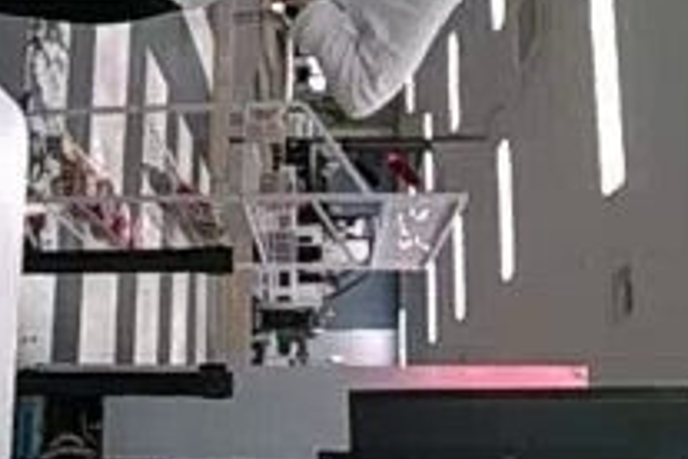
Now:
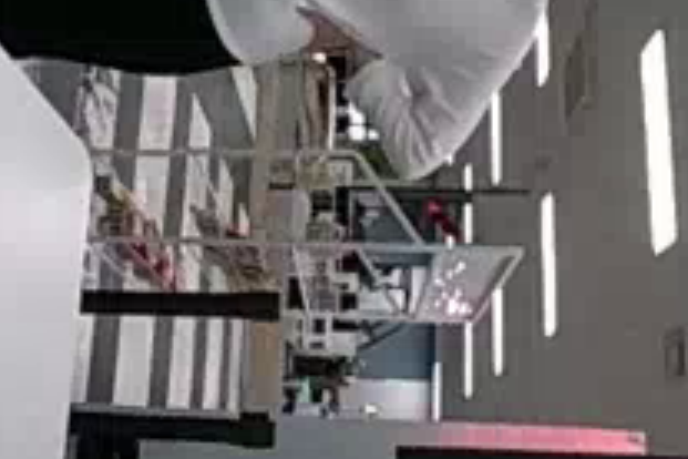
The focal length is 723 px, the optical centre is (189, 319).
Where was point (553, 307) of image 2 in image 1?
[510, 251]
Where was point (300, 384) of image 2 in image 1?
[268, 337]
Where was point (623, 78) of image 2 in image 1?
[574, 18]
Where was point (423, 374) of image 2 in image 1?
[390, 322]
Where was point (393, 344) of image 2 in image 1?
[360, 294]
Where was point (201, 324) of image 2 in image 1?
[165, 281]
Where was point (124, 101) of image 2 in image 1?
[76, 58]
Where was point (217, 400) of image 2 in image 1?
[185, 356]
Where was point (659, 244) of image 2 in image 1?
[608, 184]
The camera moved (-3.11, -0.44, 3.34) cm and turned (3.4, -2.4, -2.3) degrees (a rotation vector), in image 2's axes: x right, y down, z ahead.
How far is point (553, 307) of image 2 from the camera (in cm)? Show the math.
Match in image 1: (510, 251)
Lens distortion: small
Without the rotation = (510, 251) rotated by (-3.4, 2.4, 2.3) degrees = (547, 307)
Shift in x = 547 - 553 = -6 px, too small to triangulate
Depth by eye ≈ 522.3 cm
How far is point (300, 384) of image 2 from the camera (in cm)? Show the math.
Match in image 1: (268, 337)
Lens distortion: small
Without the rotation = (268, 337) rotated by (-3.4, 2.4, 2.3) degrees = (297, 384)
Shift in x = 297 - 300 = -3 px, too small to triangulate
Depth by eye ≈ 555.5 cm
